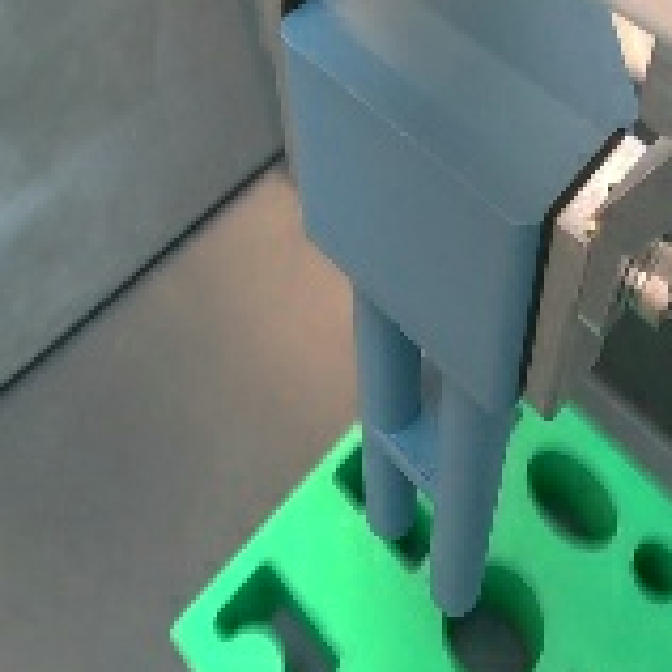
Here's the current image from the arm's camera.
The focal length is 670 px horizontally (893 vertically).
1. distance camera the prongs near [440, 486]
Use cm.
18.4 centimetres
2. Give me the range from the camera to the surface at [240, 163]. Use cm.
57.9 centimetres
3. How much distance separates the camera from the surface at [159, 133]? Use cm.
54.1 centimetres
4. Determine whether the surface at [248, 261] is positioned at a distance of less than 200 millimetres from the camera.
nope
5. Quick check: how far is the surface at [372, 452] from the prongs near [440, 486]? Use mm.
36 millimetres
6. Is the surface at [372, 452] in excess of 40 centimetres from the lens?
nope
